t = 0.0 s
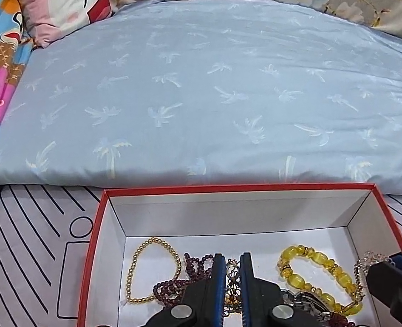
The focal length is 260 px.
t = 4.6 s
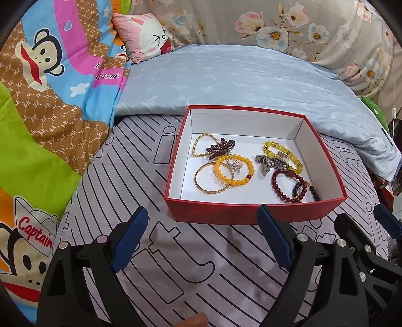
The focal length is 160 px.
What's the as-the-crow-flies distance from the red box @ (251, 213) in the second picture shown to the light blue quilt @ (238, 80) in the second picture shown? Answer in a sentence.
The Euclidean distance from the red box @ (251, 213) in the second picture shown to the light blue quilt @ (238, 80) in the second picture shown measures 39.8 cm.
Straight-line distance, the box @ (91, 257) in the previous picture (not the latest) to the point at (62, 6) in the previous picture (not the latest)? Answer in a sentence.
Between the box @ (91, 257) in the previous picture (not the latest) and the point at (62, 6) in the previous picture (not the latest), the distance is 71.5 cm.
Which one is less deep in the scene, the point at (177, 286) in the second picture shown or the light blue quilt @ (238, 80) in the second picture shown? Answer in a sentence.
Between the point at (177, 286) in the second picture shown and the light blue quilt @ (238, 80) in the second picture shown, the one more in the foreground is the point at (177, 286) in the second picture shown.
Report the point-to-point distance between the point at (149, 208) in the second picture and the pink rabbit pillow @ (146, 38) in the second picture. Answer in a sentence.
The distance from the point at (149, 208) in the second picture to the pink rabbit pillow @ (146, 38) in the second picture is 82.7 cm.
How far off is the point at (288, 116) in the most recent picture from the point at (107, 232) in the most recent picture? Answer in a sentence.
Measured point to point, the point at (107, 232) in the most recent picture and the point at (288, 116) in the most recent picture are 36.0 cm apart.
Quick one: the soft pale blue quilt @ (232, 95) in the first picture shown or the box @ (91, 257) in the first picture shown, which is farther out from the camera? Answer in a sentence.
Comparing the box @ (91, 257) in the first picture shown with the soft pale blue quilt @ (232, 95) in the first picture shown, the object at greater depth is the soft pale blue quilt.
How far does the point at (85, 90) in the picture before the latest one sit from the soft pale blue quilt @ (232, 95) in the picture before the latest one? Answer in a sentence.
In the real scene, the soft pale blue quilt @ (232, 95) in the picture before the latest one and the point at (85, 90) in the picture before the latest one are separated by 21.4 cm, point to point.
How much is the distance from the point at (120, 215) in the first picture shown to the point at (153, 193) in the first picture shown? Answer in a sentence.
distance from the point at (120, 215) in the first picture shown to the point at (153, 193) in the first picture shown is roughly 3.9 cm
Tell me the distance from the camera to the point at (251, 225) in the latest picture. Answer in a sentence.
The point at (251, 225) in the latest picture sits 18.3 cm from the camera.
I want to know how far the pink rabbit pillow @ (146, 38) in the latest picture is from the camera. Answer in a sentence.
Seen from the camera, the pink rabbit pillow @ (146, 38) in the latest picture lies at a depth of 56.5 cm.
